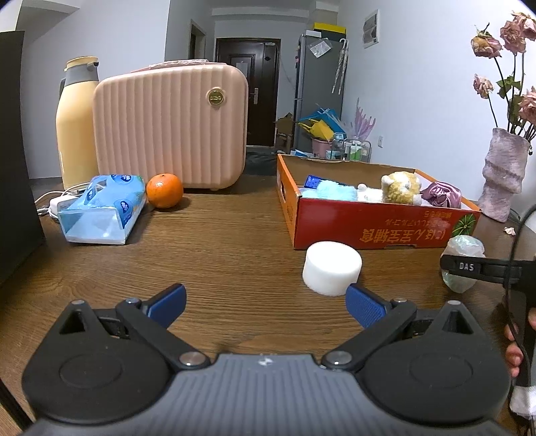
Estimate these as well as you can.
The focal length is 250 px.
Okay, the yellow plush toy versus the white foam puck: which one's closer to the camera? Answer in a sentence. The white foam puck is nearer.
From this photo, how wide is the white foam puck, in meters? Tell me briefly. The white foam puck: about 0.056 meters.
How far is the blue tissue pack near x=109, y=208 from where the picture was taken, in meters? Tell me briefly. Roughly 0.268 meters from the viewpoint.
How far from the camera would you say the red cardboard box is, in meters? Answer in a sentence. I'd say 0.297 meters.
